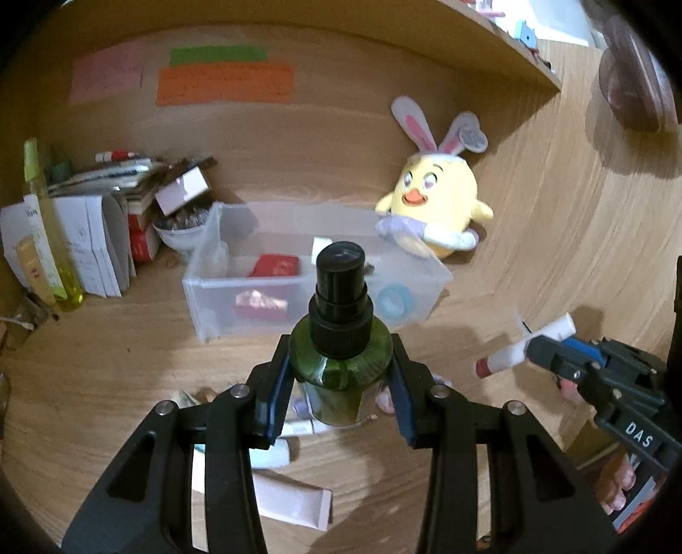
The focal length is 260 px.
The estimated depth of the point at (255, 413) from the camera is 7 centimeters.
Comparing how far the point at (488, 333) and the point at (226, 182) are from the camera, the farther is the point at (226, 182).
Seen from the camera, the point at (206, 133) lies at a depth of 31 centimeters.
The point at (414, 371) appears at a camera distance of 9 centimeters.
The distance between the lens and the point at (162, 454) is 4 centimeters.
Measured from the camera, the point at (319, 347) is 9 centimeters away.
